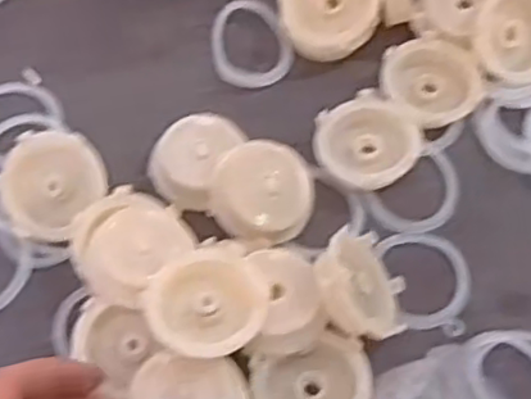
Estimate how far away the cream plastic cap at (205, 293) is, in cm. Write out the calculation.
Edge pixels: (141, 300), (269, 300)
Actual size ≈ 5.8 cm
Size in pixels = 269 − 141 = 128 px
Focal length ≈ 790 px
Depth = focal length × actual size ÷ size in pixels = 790 × 5.8 ÷ 128 = 35.8 cm
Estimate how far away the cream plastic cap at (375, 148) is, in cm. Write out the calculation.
Edge pixels: (312, 142), (424, 142)
Actual size ≈ 6.0 cm
Size in pixels = 424 − 312 = 112 px
Depth = focal length × actual size ÷ size in pixels = 790 × 6.0 ÷ 112 = 42.3 cm
